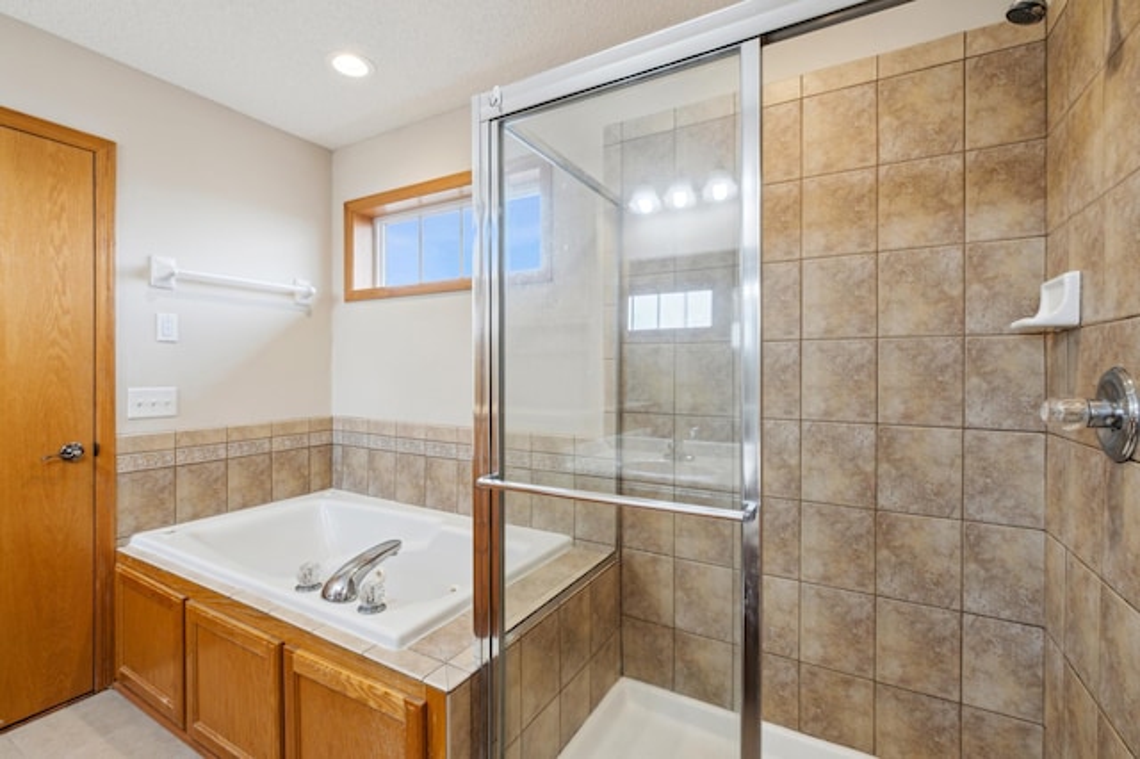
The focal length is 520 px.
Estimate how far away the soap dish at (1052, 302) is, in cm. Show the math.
Endpoints: (1009, 324), (1080, 324)
Physical size ≈ 16.6 cm
Apparent size = 1080 − 1009 = 71 px
Distance = focal length × physical size / apparent size = 520 × 16.6 / 71 = 121.6 cm
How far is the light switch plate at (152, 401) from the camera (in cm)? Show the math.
Endpoints: (126, 403), (178, 401)
Physical size ≈ 22.1 cm
Apparent size = √((178 − 126)² + (403 − 401)²) = 52 px
Distance = focal length × physical size / apparent size = 520 × 22.1 / 52 = 221.0 cm
